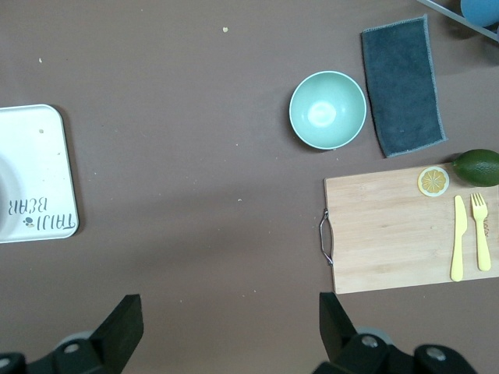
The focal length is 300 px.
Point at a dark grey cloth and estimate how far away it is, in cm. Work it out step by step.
Position in the image: (403, 85)
Edges: (392, 23), (413, 150)
Apparent span = sqrt((413 - 392)^2 + (150 - 23)^2) = 129 px
True span: about 23.6 cm
Depth = focal length * true span / apparent span = 300 * 23.6 / 129 = 54.9 cm
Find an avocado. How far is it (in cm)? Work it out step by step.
Position in the image: (477, 167)
Edges: (474, 149), (474, 185)
Apparent span = 185 - 149 = 36 px
True span: about 6.2 cm
Depth = focal length * true span / apparent span = 300 * 6.2 / 36 = 51.7 cm
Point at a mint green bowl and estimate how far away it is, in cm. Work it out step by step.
Position in the image: (327, 110)
Edges: (299, 135), (356, 85)
Apparent span = sqrt((356 - 299)^2 + (135 - 85)^2) = 76 px
True span: about 13.0 cm
Depth = focal length * true span / apparent span = 300 * 13.0 / 76 = 51.3 cm
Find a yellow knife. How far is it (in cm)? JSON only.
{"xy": [458, 238], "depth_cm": 58.7}
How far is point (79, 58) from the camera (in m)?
0.567
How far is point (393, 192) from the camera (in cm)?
58.1
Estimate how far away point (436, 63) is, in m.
0.555
